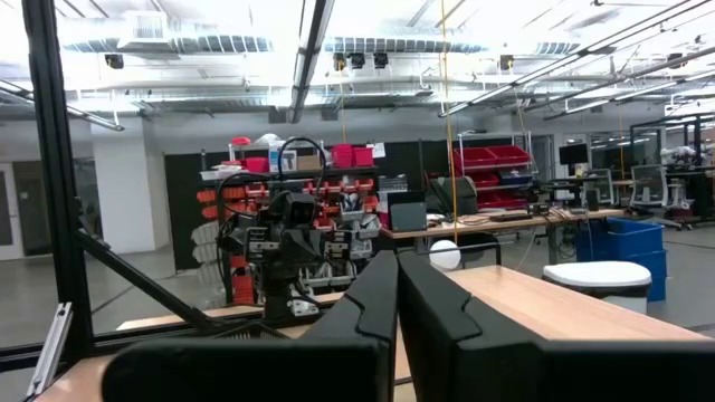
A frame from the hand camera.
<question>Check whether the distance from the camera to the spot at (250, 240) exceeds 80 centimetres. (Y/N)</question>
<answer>N</answer>
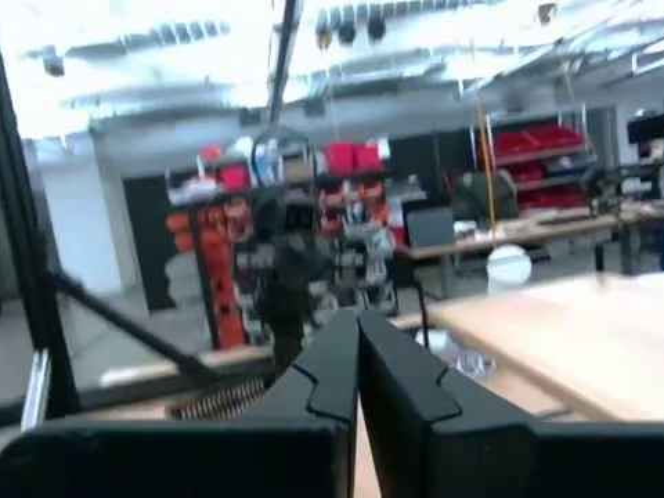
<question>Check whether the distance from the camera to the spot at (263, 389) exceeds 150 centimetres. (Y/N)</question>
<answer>N</answer>
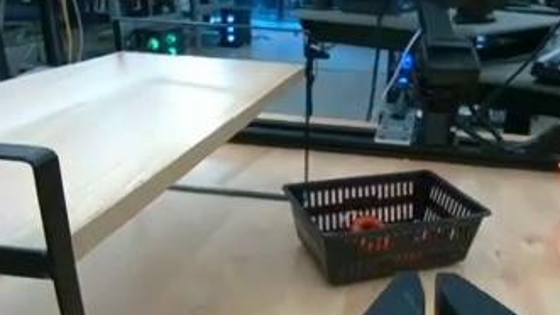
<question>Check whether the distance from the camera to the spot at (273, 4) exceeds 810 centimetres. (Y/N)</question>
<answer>N</answer>
